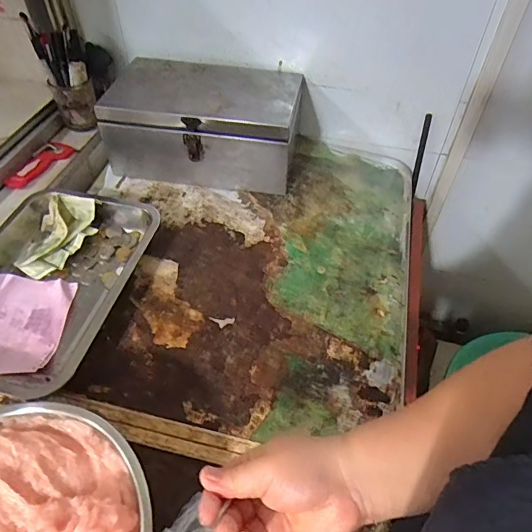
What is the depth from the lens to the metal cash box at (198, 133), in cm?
74.8
